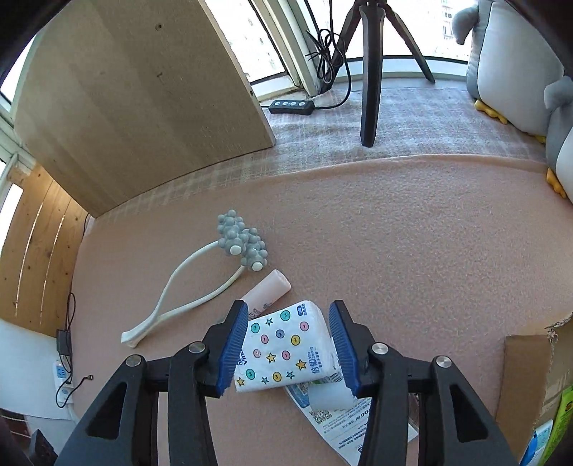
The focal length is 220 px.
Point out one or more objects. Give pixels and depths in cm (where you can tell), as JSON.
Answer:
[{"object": "cardboard box", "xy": [529, 380]}, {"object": "white massage roller", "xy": [234, 236], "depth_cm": 16.1}, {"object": "tripod leg", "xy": [370, 89], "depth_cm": 16.4}, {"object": "flat printed packet", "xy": [343, 412], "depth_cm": 12.3}, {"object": "pink tube", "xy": [266, 292], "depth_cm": 16.8}, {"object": "pink mat", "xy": [411, 244], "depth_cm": 15.8}]

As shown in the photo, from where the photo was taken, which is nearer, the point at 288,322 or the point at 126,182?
the point at 288,322

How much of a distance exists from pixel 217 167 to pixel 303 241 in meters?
0.17

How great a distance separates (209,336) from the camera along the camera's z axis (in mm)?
83

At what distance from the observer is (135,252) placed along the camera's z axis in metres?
0.29

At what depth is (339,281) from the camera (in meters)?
0.17

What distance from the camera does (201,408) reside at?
0.05 meters

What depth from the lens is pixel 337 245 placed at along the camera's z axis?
181 mm

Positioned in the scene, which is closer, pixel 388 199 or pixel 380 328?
pixel 380 328

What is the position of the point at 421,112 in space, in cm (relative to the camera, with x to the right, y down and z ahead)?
(16.7, -17.0, 19.9)

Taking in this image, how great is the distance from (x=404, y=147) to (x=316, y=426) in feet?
0.88

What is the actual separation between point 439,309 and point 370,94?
0.20m

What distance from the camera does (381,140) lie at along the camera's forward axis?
203mm

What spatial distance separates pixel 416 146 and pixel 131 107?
1.142ft

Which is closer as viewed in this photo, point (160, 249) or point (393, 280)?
point (393, 280)

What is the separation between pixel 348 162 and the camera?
20.7 centimetres

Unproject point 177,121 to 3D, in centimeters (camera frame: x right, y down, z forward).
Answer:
(-13.9, -16.0, 21.9)

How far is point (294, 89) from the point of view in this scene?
27.9 cm
